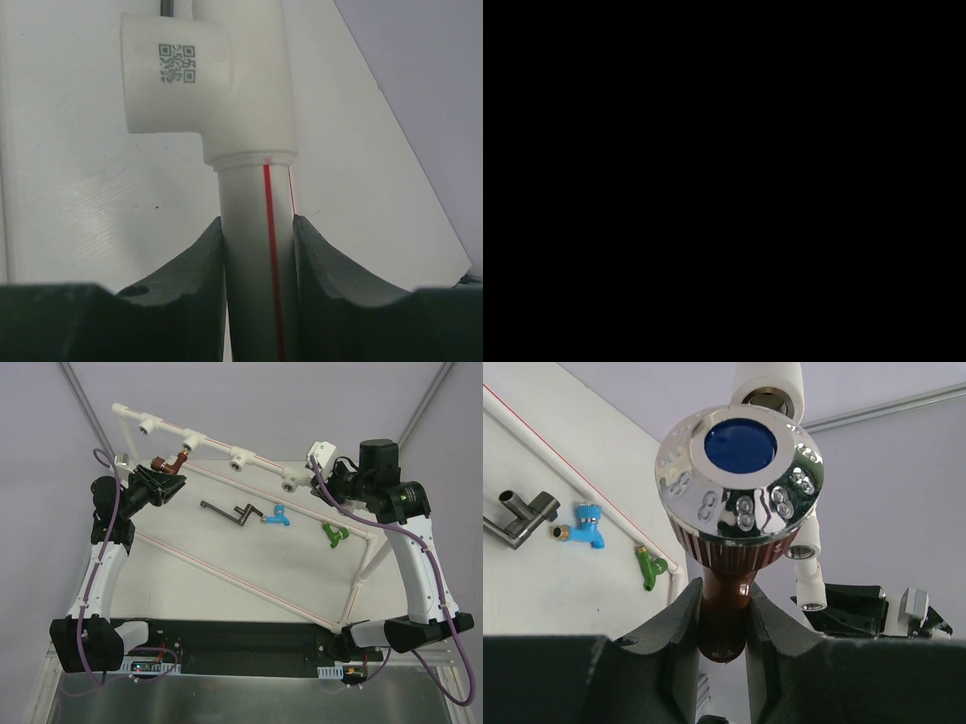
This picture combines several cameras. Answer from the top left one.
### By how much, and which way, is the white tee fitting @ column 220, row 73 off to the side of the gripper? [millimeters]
left by 12 millimeters

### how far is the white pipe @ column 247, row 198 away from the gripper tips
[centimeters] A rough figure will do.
4 centimeters

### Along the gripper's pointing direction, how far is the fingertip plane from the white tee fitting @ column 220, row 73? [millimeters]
11 millimeters

